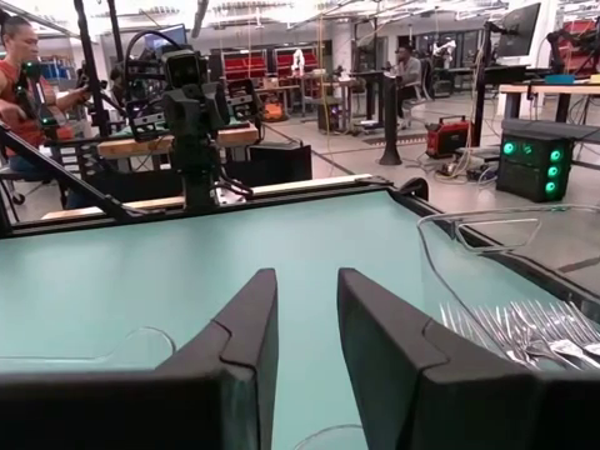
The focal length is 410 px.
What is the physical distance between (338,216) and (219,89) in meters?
0.29

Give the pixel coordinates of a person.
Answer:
(9, 63)

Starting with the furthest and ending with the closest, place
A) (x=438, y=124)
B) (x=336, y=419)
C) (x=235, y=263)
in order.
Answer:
(x=438, y=124) → (x=235, y=263) → (x=336, y=419)

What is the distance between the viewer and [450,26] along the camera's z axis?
4.95 metres

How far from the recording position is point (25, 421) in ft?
0.11

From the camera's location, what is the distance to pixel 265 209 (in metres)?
0.76

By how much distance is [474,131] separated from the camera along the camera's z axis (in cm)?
441.3

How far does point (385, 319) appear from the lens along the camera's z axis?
3.01 inches

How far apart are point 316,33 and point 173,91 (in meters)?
4.93

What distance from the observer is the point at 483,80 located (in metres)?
3.81

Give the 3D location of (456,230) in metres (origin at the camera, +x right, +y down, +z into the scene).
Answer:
(0.221, 0.008, 0.599)

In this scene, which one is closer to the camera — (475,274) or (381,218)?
(475,274)

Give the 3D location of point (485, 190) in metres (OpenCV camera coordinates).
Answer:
(1.590, -0.296, 3.649)

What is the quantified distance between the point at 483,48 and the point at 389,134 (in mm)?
1191

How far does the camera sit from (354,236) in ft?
2.03

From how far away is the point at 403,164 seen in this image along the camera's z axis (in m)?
4.61

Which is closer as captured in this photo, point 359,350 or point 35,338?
point 359,350

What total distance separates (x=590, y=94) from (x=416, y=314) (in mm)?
3615
